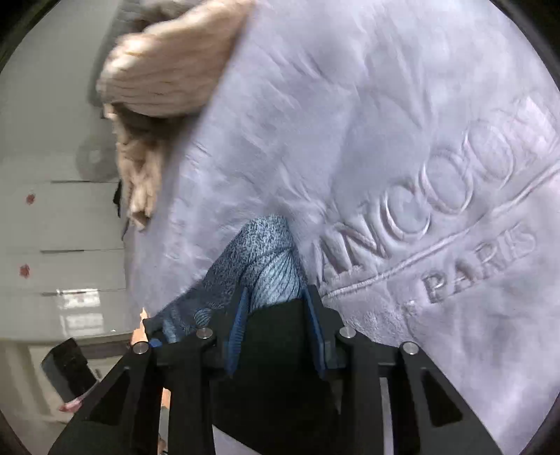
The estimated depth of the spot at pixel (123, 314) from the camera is 140.1 cm.
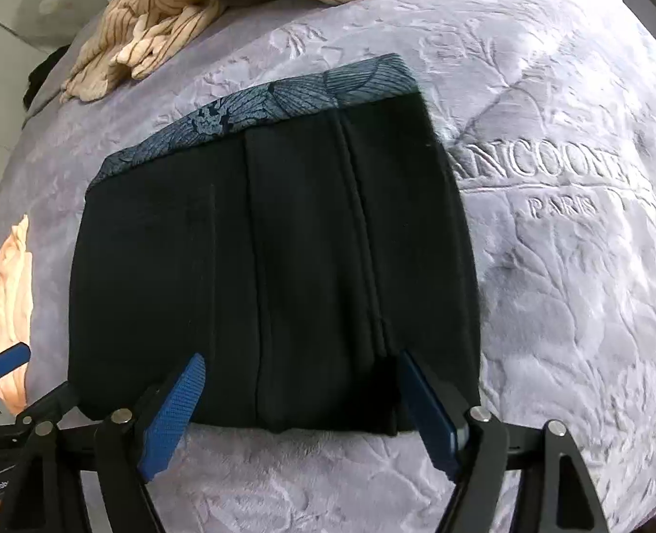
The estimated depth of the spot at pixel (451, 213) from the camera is 11.9 cm.
